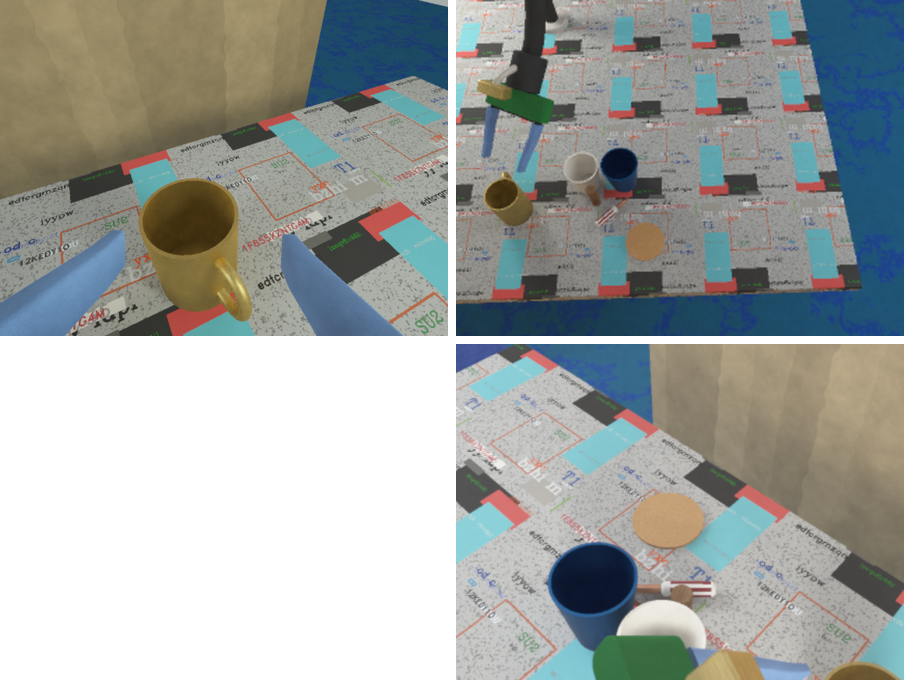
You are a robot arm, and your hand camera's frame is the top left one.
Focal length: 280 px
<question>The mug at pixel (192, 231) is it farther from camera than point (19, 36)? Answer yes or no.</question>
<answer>no</answer>
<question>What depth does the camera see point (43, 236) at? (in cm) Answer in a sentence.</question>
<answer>Relative to the camera, point (43, 236) sits at a depth of 31.7 centimetres.</answer>
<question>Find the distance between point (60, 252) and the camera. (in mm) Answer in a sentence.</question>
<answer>In this image, the depth of point (60, 252) is roughly 301 millimetres.</answer>
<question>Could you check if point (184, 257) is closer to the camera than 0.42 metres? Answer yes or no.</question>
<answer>yes</answer>
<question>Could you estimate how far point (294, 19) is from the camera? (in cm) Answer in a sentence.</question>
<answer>Point (294, 19) sits 74.2 centimetres from the camera.</answer>
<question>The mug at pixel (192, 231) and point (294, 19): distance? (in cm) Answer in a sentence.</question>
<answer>A straight line from the mug at pixel (192, 231) to point (294, 19) would be 68.7 centimetres long.</answer>
